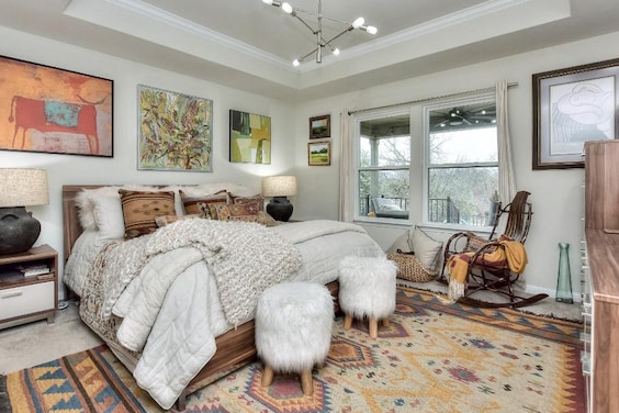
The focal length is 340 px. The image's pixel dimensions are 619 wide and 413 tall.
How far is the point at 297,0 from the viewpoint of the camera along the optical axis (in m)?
2.95

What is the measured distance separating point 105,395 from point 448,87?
13.5ft

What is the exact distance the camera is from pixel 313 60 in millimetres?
4328

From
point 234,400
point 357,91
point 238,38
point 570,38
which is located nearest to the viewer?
point 234,400

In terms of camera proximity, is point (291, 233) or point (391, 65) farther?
point (391, 65)

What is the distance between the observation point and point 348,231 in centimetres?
310

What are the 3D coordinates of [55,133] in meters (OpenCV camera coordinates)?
(-2.29, -0.66, 3.02)

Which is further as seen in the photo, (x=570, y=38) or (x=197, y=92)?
(x=197, y=92)

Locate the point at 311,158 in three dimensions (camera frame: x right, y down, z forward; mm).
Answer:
(25, -741, 5224)

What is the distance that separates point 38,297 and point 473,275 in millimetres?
3736

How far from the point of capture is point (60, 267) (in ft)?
10.2

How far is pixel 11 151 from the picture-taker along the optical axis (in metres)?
2.79

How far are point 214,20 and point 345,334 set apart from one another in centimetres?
311

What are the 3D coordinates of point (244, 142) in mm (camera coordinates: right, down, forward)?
(-894, -881, 4610)

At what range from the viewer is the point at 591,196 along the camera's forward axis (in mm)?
2362

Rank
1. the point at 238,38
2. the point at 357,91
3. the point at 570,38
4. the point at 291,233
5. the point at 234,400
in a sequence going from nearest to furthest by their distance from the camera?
the point at 234,400 → the point at 291,233 → the point at 570,38 → the point at 238,38 → the point at 357,91

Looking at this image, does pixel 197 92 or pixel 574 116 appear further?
pixel 197 92

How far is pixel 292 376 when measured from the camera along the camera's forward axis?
6.41 feet

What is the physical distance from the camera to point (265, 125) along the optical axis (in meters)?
4.88

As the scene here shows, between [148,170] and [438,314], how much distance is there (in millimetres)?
3231

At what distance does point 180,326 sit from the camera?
5.41ft

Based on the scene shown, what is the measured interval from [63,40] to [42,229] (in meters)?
1.71

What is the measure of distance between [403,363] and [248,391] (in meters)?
0.94
